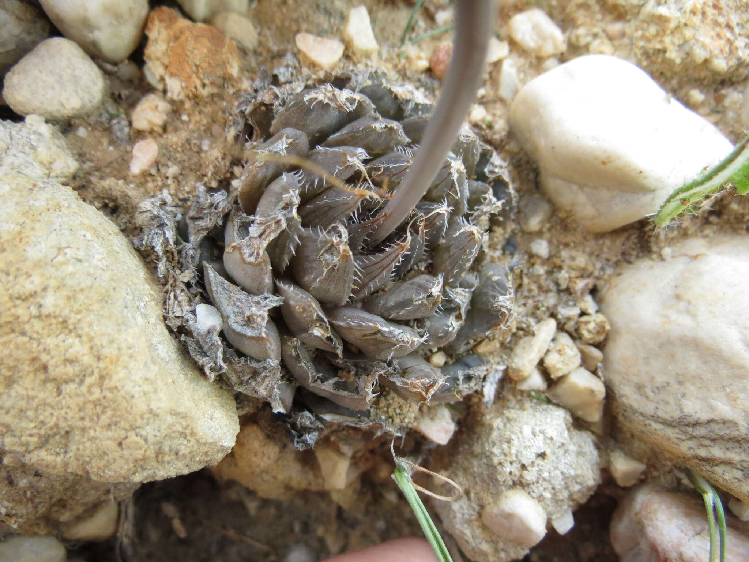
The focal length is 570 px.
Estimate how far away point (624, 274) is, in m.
0.092
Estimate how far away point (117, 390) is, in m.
0.062
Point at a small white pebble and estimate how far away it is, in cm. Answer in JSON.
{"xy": [516, 518], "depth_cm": 8.4}
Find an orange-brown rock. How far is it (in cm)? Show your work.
Pixel: (188, 55)
Edges: (145, 30), (231, 82)
Apparent size = √((231 − 145)² + (82 − 30)²) = 100 px
Real size ≈ 1.5 cm
Depth = focal length × real size / apparent size = 570 × 1.5 / 100 = 8.6 cm
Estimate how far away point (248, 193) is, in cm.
7.4
